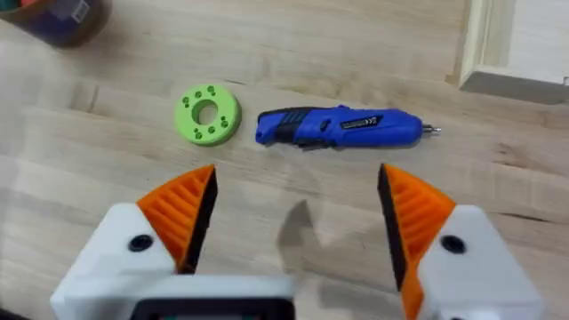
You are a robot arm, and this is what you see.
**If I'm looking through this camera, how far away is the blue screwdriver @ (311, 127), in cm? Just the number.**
40.0

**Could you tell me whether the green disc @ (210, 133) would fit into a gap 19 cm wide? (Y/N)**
Y.

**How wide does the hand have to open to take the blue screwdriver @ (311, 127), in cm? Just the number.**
5.0

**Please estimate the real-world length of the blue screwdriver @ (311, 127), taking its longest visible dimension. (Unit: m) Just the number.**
0.222

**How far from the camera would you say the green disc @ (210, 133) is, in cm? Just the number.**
43.6

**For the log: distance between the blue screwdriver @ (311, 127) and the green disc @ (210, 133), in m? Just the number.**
0.138

